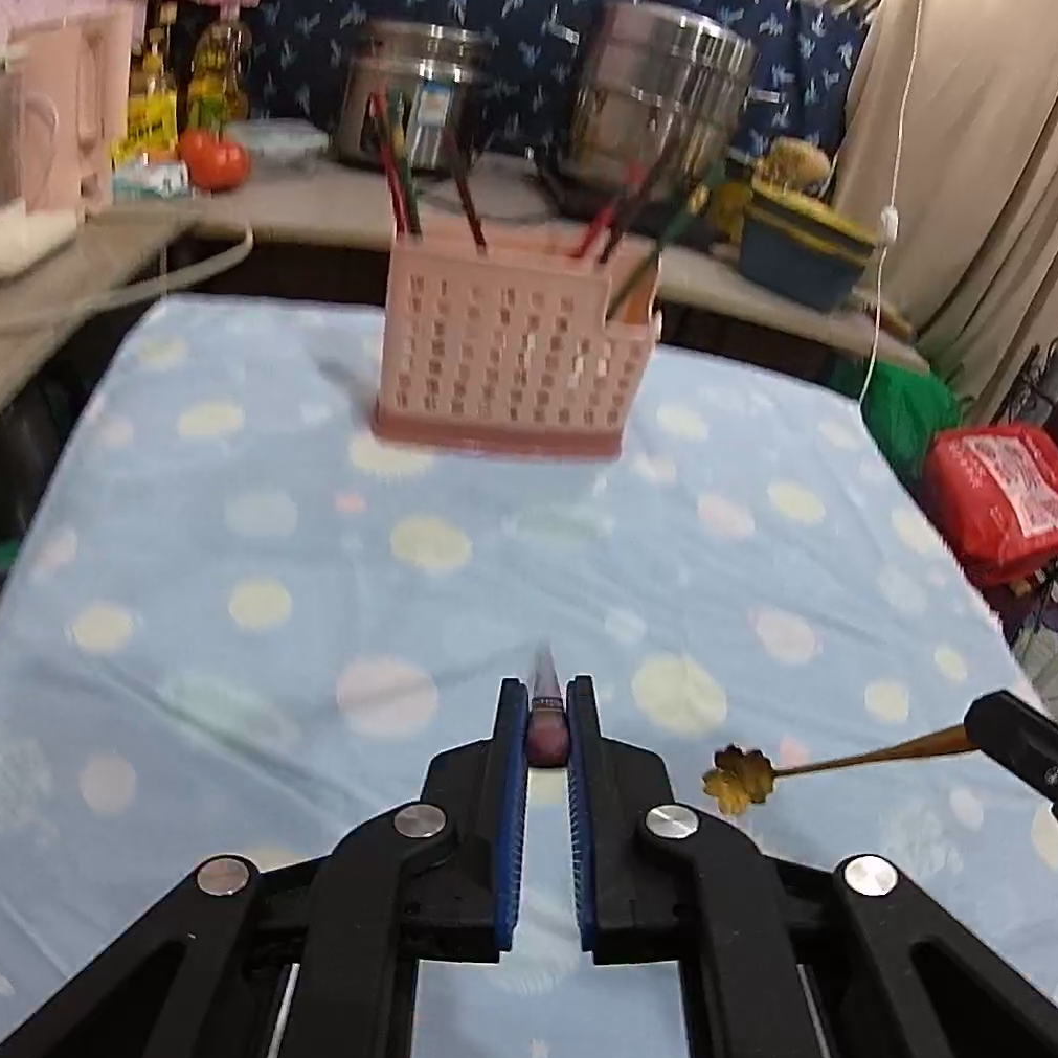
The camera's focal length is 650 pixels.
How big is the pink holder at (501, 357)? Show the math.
Physical size ≈ 16.1 cm
Edge pixels: (507, 453), (532, 228)
Size in the image = √((532 - 507)² + (453 - 228)²) = 226 px
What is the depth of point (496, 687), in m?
0.311
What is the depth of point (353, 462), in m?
0.413
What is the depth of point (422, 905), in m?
0.069
